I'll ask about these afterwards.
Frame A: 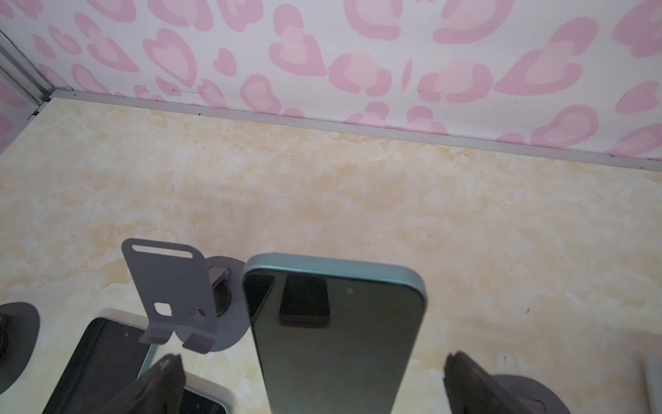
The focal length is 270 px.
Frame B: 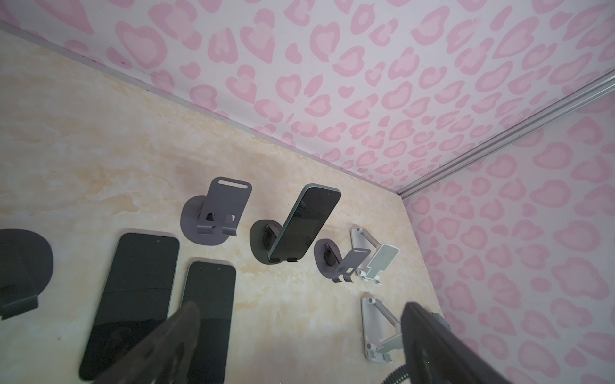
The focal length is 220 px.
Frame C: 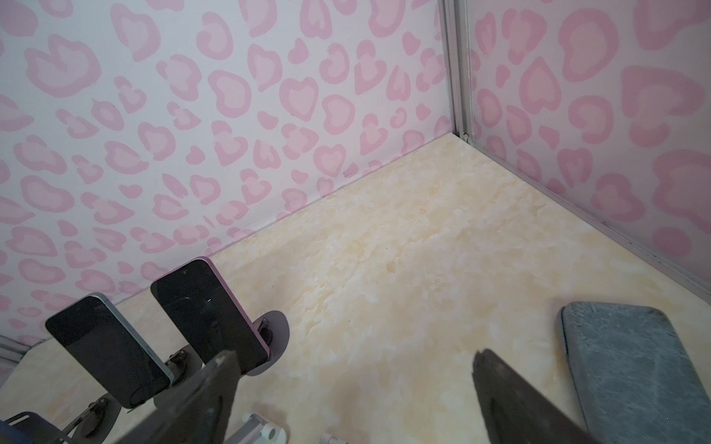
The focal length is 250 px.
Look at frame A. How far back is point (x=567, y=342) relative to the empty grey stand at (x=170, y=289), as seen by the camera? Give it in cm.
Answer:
5.6 cm
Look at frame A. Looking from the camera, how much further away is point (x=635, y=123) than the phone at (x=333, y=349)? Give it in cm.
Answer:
19.8 cm
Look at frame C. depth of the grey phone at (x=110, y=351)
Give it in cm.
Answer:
30.6 cm
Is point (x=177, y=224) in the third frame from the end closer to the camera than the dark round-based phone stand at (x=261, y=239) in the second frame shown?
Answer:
yes
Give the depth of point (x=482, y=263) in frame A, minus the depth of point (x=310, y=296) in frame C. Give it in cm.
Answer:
-11.5 cm
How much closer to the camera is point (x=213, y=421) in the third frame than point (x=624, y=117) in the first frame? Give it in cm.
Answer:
23.4 cm
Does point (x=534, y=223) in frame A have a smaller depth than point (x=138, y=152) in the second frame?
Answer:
yes
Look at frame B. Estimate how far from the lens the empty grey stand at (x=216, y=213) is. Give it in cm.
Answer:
30.8 cm
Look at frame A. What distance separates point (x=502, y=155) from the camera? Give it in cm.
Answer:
33.5 cm
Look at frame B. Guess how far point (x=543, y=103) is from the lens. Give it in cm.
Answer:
58.1 cm
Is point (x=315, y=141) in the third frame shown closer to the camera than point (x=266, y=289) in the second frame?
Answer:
no
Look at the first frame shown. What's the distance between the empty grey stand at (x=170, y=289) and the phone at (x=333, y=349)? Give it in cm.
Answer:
13.2 cm
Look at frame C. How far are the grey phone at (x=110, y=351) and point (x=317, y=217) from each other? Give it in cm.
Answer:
34.8 cm
